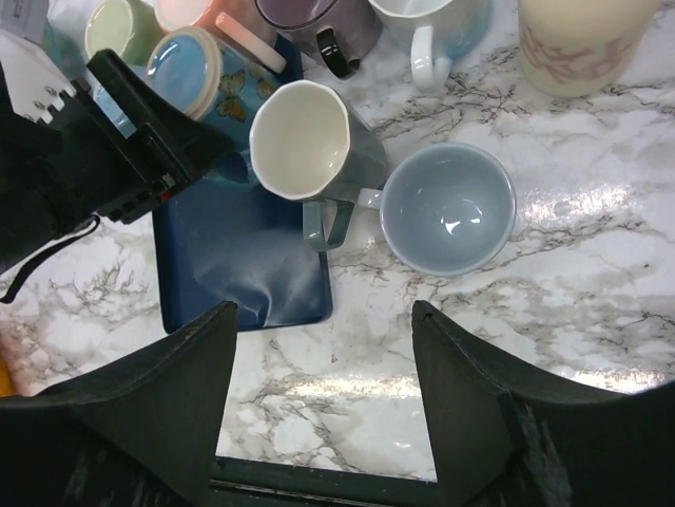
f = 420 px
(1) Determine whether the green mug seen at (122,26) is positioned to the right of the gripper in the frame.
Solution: No.
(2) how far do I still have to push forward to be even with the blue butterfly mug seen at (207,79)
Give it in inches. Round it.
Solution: 9
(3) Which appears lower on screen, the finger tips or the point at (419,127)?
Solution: The finger tips.
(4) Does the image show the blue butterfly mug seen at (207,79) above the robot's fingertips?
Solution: Yes.
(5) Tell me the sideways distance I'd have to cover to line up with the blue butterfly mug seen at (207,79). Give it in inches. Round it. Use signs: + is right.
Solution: -4
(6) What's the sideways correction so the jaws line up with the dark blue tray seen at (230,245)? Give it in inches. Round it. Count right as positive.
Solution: -4
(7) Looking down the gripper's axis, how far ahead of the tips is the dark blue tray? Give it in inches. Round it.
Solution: 9
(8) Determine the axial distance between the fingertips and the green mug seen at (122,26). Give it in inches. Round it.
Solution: 14
